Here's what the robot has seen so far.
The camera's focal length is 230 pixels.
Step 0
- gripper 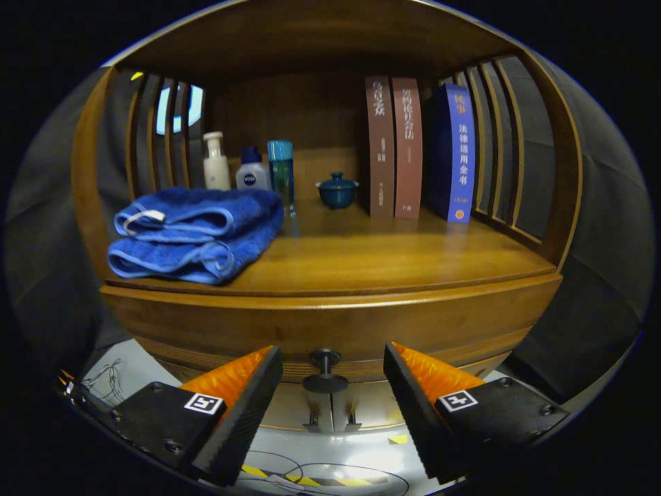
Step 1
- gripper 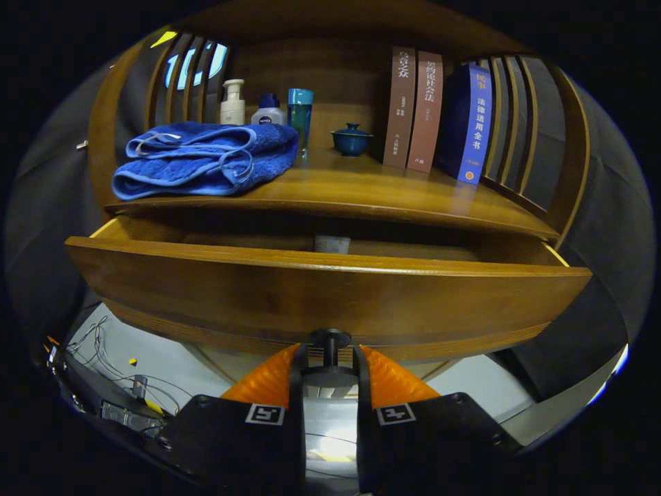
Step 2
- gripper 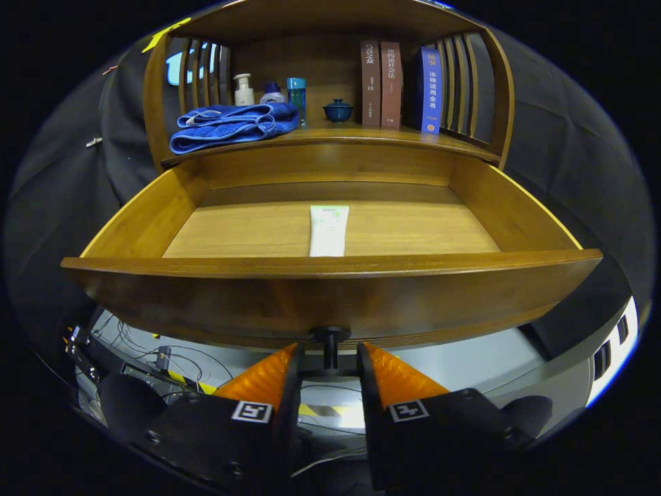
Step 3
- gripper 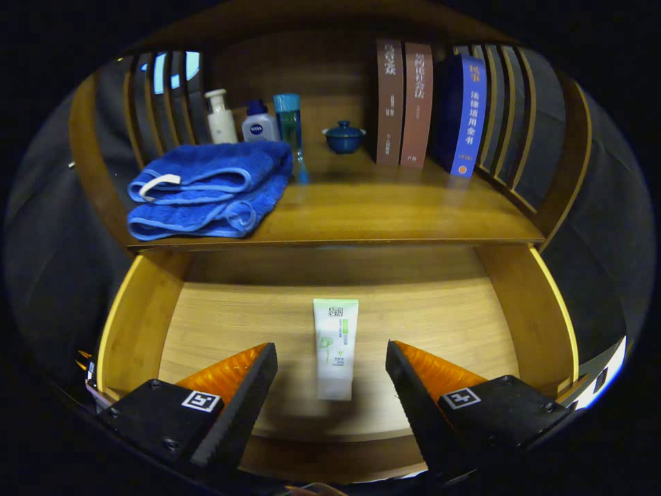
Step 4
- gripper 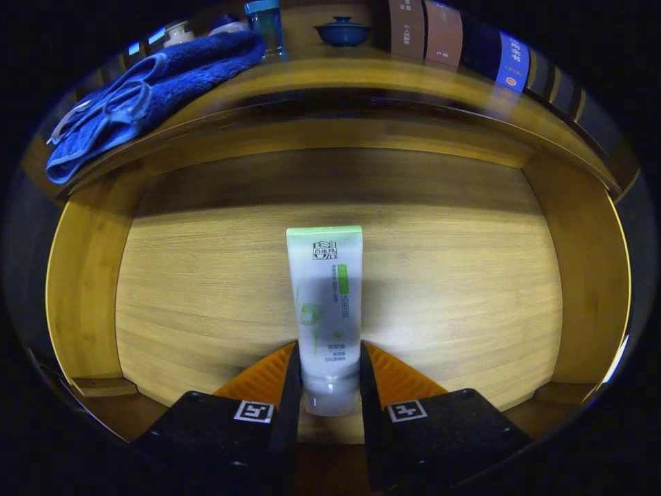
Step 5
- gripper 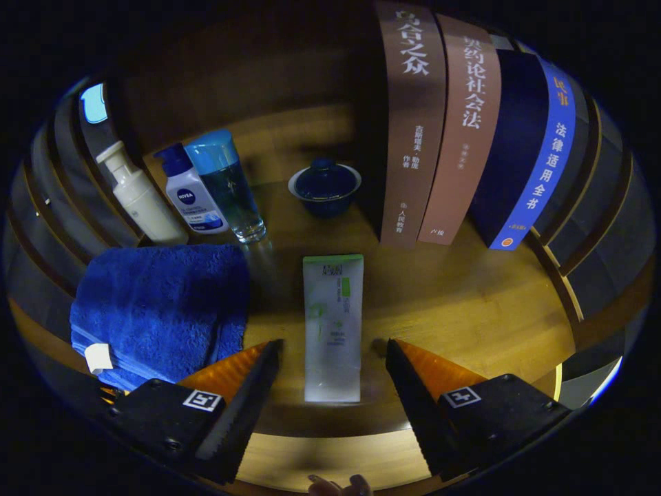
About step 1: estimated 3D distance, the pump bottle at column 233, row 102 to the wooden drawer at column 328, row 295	38.6 cm.
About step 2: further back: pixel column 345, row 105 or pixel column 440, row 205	Pixel column 345, row 105.
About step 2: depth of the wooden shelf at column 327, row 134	27.5 cm.
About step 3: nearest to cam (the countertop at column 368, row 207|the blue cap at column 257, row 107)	The countertop.
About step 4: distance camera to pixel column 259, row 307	15.1 cm.
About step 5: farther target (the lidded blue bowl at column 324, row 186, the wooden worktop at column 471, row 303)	The lidded blue bowl.
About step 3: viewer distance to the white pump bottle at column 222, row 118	28.5 cm.
